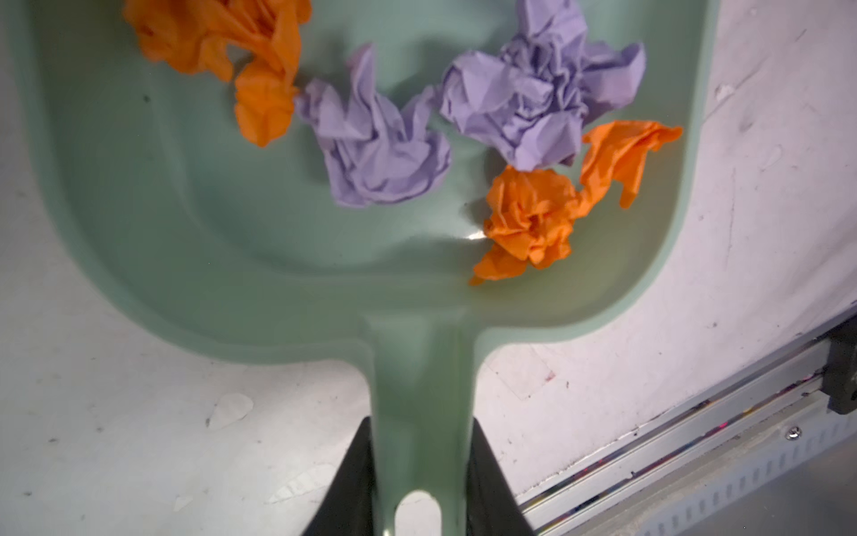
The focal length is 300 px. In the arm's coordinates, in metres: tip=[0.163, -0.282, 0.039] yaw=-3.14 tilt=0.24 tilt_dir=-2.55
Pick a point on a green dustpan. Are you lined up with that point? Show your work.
Green dustpan: pixel (203, 226)
Where the gripper would land: (418, 438)
Gap right in the picture: about -0.057 m
Gap up in the picture: about 0.060 m
Picture right, in the arm's axes = (cos(yaw), sin(yaw)) = (cos(-3.14), sin(-3.14)) = (-1.000, -0.002)
Picture up, in the arm's axes = (-sin(yaw), cos(yaw)) = (0.002, -1.000)
Move = gap right * picture right + gap up * picture up = -0.057 * (-1.000, -0.002) + 0.060 * (0.002, -1.000) = (0.057, -0.060) m
Target = tip + move = (0.163, -0.282) + (0.057, -0.060) = (0.220, -0.342) m
Length of the move = sqrt(0.057^2 + (-0.060)^2) = 0.083 m
Lined up (within 0.02 m)? 0.083 >= 0.02, so no
